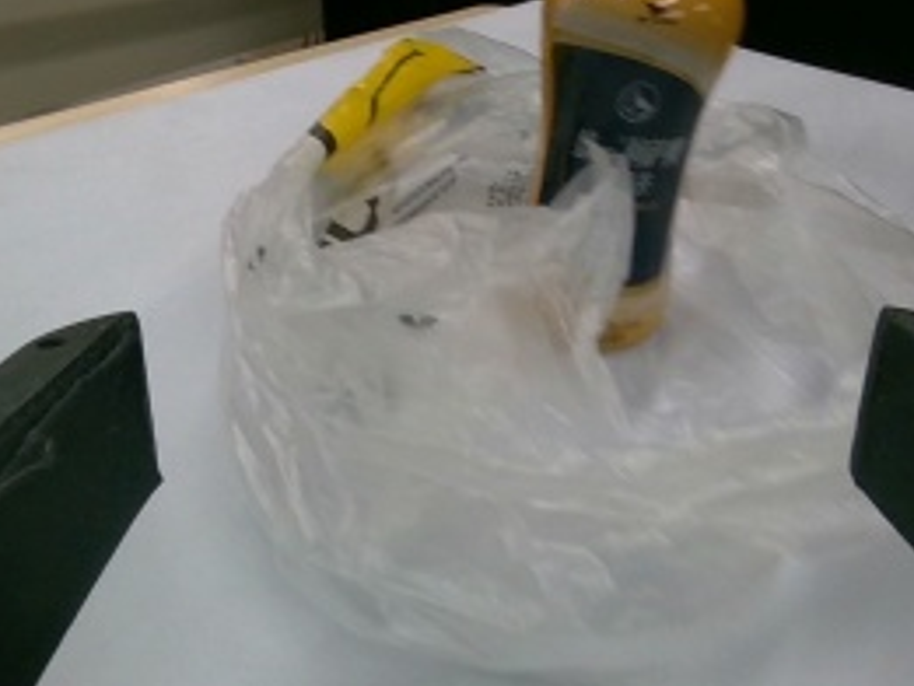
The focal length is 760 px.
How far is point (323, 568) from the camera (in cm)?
20.5
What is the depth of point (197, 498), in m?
0.227
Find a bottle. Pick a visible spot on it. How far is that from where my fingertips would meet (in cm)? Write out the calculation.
Where the fingertips would meet: pixel (496, 334), depth ≈ 11.2 cm
Bottle: pixel (632, 82), depth ≈ 22.6 cm
Ahead = object depth - fingertip depth = 22.6 - 11.2 = 11.4 cm
Right of the fingertips ≈ 5.1 cm
Down from the fingertips ≈ -6.9 cm
Straight-line distance = √(ahead² + right² + down²) = √(11.4² + 5.1² + (-6.9)²) = 14.3 cm
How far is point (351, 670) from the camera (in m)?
0.187
